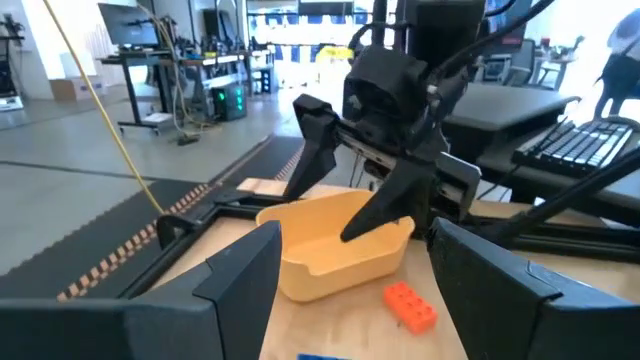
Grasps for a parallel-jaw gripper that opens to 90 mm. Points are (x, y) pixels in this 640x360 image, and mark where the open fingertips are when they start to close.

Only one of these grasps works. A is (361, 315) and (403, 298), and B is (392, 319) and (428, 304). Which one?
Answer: B

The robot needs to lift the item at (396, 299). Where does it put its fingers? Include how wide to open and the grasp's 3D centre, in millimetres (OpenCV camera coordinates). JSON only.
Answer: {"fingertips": [[378, 316], [417, 287]], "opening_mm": 79, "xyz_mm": [98, 151, 415]}

